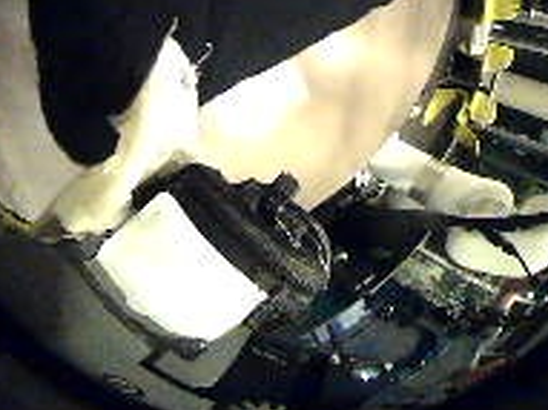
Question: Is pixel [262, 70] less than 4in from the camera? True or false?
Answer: false

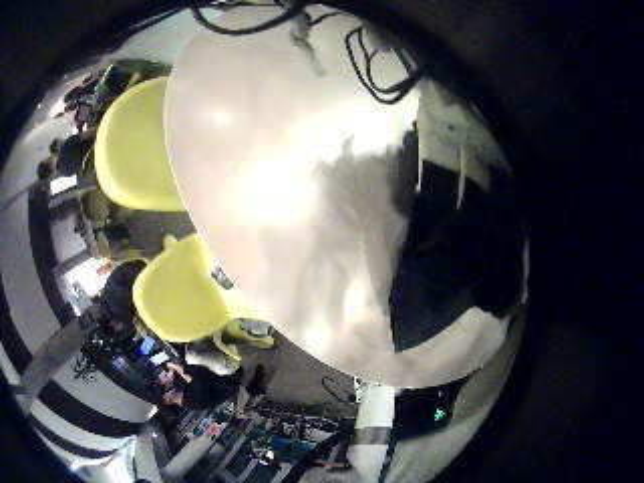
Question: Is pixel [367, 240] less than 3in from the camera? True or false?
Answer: false

